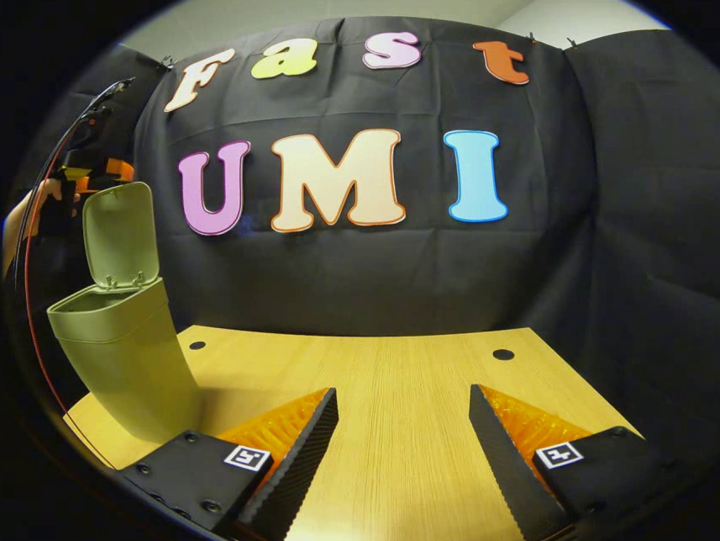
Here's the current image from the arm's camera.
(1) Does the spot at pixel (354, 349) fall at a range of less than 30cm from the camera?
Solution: No.
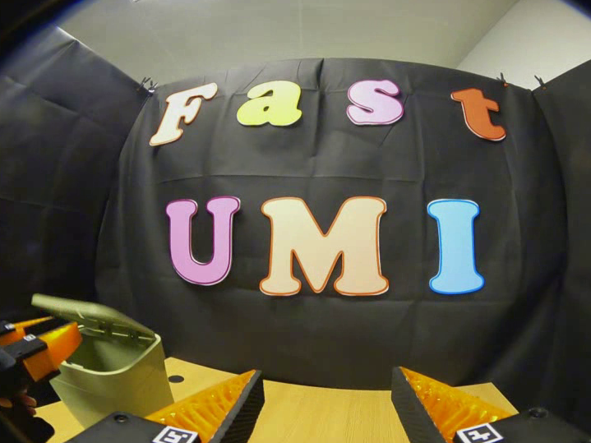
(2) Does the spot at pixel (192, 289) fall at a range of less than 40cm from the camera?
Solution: No.
